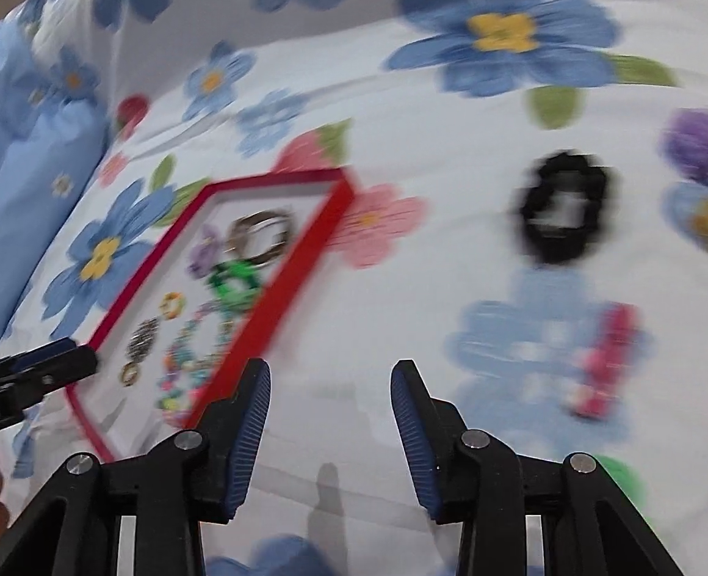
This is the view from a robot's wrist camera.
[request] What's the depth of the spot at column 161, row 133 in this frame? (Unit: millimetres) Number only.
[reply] 544
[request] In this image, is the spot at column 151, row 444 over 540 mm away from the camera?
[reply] No
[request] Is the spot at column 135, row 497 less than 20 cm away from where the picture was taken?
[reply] Yes
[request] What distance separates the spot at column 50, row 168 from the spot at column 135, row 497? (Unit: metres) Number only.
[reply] 0.777
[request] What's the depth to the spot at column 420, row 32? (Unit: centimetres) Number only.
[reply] 38.4
